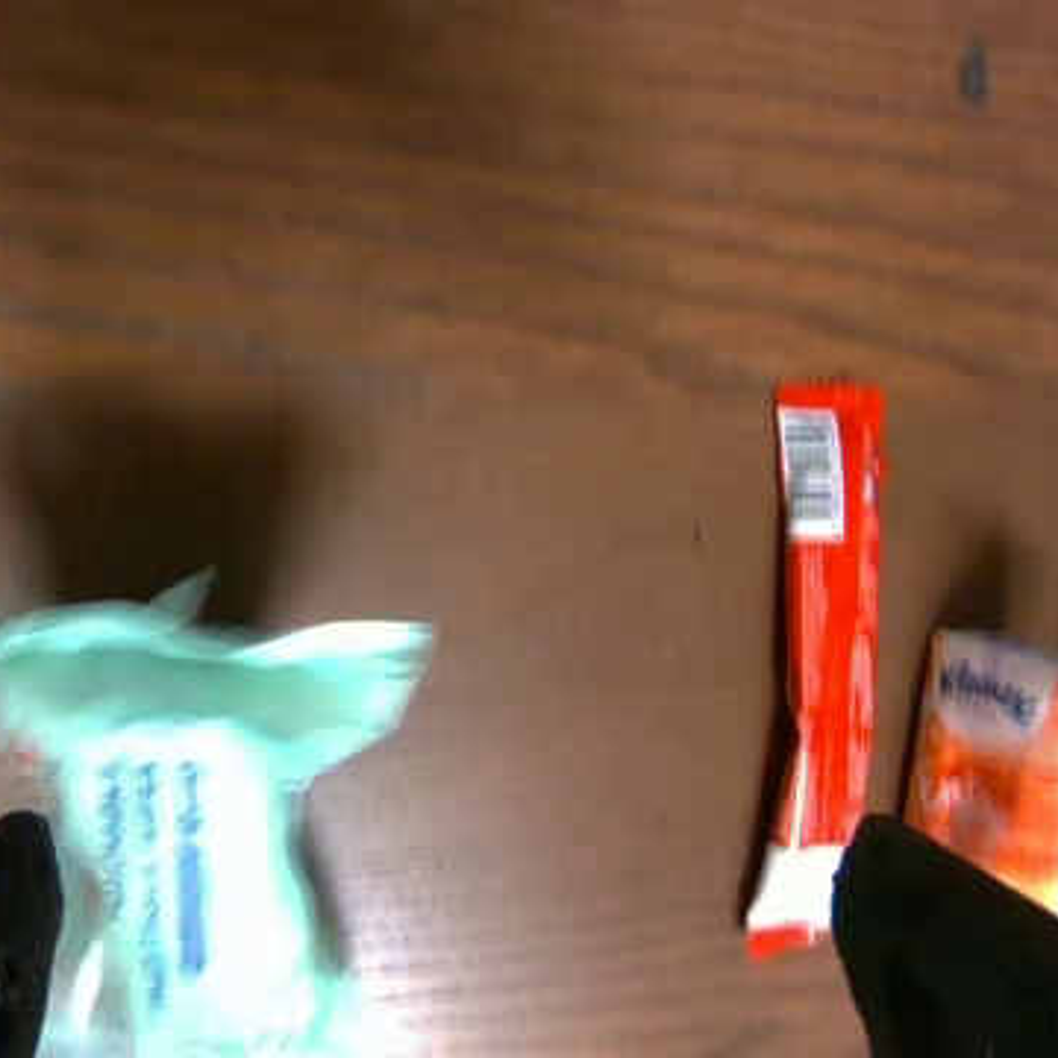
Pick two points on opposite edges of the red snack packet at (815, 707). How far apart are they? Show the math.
Real span ≈ 15.7 cm
Edges: (802, 944), (834, 387)
Span in the image = √((834 - 802)² + (944 - 387)²) = 558 px
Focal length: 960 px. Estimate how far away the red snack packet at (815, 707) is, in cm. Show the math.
Depth = focal length × real span / span in the image = 960 × 15.7 / 558 = 27.0 cm
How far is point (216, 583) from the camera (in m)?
0.218
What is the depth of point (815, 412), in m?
0.249
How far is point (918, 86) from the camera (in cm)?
24.6
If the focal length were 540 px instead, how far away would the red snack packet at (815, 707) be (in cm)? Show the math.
Depth = focal length × real span / span in the image = 540 × 15.7 / 558 = 15.2 cm
